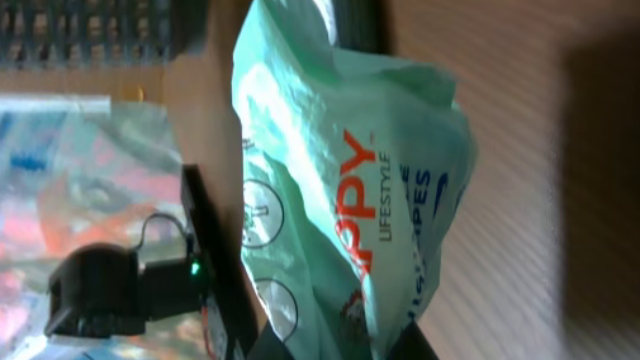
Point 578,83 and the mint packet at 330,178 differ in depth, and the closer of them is the mint packet at 330,178.
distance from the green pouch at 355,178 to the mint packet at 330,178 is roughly 0.004 m
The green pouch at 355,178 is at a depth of 0.070 m.
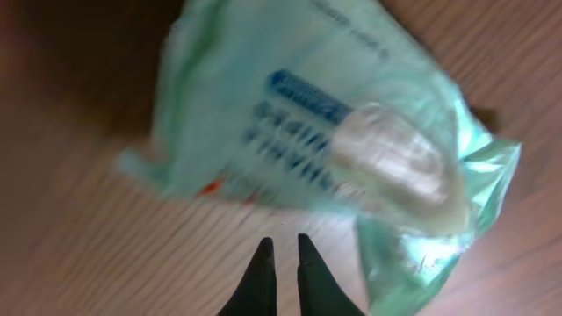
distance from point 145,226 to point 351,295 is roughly 0.109 m
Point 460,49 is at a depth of 0.092 m.
